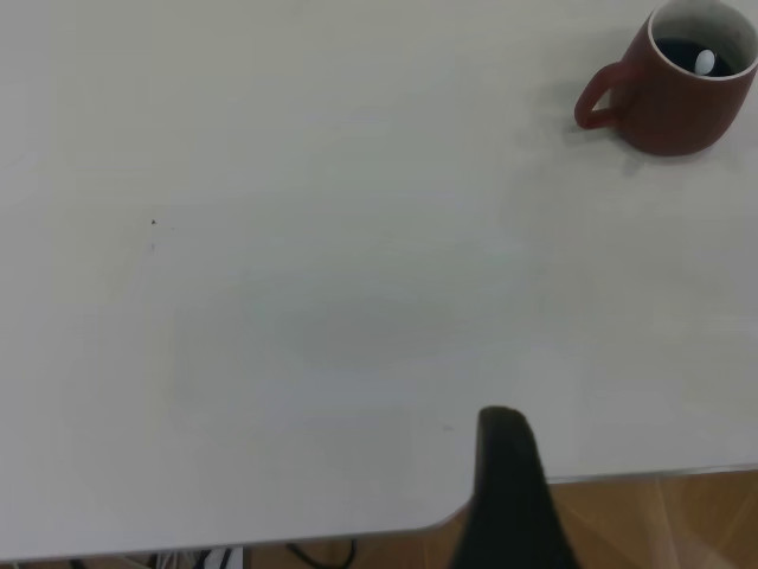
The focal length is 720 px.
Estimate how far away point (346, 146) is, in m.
0.578
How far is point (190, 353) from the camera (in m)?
0.499
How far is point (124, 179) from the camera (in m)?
0.563
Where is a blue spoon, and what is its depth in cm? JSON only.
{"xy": [704, 61], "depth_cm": 56.3}
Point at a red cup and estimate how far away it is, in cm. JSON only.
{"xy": [678, 102], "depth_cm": 52.8}
